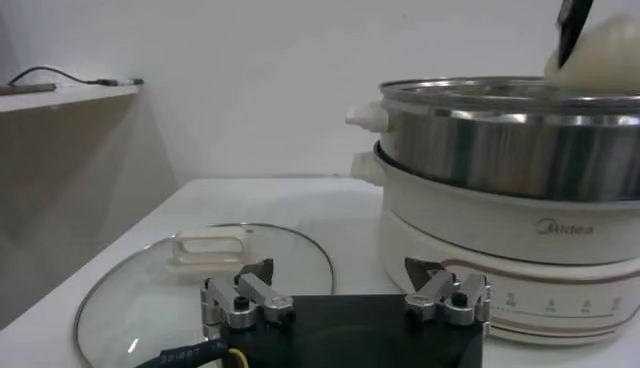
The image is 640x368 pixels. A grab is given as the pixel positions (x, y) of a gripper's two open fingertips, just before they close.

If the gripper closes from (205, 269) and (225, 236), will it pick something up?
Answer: Yes

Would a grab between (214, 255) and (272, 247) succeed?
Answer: No

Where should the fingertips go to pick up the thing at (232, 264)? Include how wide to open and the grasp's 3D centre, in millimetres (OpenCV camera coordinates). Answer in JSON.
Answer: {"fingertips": [[244, 264], [253, 243]], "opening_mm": 44, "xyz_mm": [-86, 77, 383]}

